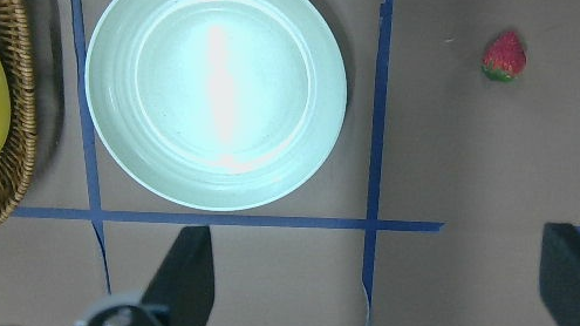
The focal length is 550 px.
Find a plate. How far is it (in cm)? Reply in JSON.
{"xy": [215, 83], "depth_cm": 43.0}
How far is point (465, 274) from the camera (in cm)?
48.9
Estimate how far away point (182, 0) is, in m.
0.407
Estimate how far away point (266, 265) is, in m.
0.486
